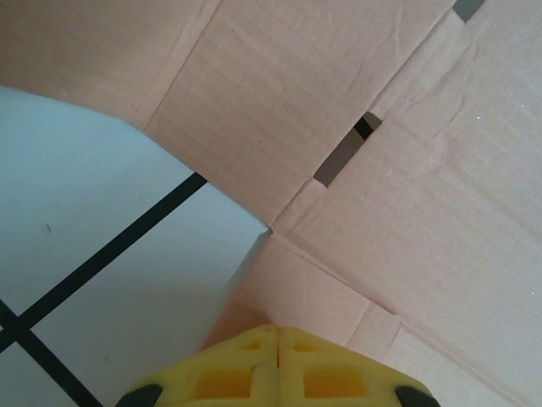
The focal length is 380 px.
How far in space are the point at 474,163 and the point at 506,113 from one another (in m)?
0.018

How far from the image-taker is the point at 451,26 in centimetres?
10.4

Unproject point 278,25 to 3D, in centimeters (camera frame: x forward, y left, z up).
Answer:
(9.6, -0.2, 4.5)

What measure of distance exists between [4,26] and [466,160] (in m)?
0.121

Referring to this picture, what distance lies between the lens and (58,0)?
8.7cm

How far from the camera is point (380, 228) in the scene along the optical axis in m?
0.101

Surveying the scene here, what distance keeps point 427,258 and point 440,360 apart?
0.096 feet

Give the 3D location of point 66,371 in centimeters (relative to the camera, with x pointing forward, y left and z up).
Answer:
(8.8, 4.9, -4.0)

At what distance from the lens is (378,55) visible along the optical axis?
10.0cm

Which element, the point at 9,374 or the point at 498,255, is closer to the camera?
the point at 9,374

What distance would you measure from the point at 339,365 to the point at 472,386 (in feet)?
0.200

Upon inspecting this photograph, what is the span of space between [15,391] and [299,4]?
117 millimetres

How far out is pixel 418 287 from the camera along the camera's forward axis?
0.102m

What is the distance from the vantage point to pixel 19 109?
0.088 meters

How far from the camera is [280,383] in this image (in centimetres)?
6.4

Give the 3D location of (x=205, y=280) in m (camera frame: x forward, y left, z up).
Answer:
(0.094, 0.016, -0.019)

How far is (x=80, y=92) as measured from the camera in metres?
0.089

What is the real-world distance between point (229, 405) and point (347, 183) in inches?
2.41

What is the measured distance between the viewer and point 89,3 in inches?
3.47
